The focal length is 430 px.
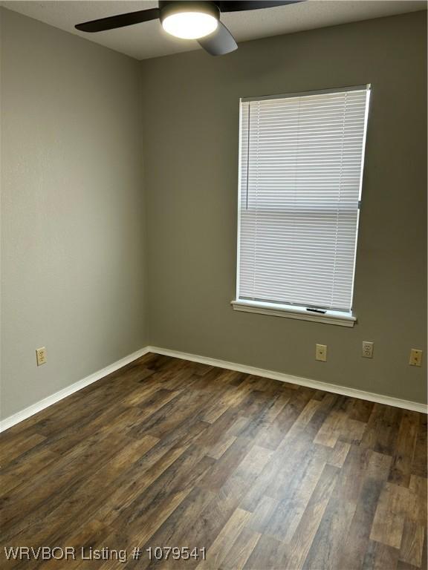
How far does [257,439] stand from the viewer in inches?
103

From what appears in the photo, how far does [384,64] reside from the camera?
2.71 metres

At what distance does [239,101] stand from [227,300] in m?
1.56

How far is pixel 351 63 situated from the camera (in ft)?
9.17

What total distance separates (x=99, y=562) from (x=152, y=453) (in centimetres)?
76

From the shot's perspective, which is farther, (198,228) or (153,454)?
(198,228)

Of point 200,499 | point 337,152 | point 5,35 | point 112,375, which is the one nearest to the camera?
point 200,499

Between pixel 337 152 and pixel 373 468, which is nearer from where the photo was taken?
pixel 373 468

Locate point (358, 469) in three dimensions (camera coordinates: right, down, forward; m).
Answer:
(0.79, 1.01, 2.33)

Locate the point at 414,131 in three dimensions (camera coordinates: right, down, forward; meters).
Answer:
(1.27, -0.97, 2.68)

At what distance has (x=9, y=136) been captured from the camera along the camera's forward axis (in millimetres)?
2572

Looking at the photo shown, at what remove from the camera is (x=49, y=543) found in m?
1.83

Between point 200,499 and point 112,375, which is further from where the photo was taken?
point 112,375

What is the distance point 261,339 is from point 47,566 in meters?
2.15

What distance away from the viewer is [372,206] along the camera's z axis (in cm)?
289

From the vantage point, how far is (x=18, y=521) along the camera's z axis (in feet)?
6.39

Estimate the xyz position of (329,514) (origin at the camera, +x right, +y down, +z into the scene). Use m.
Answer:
(0.55, 1.09, 2.01)

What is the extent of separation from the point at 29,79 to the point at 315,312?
248 cm

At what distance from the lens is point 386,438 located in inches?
103

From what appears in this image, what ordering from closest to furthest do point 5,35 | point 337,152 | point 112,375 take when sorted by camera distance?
point 5,35 < point 337,152 < point 112,375

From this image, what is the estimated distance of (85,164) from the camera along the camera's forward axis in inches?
123

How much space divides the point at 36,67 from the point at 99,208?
3.33 ft

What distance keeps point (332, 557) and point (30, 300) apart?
89.1 inches
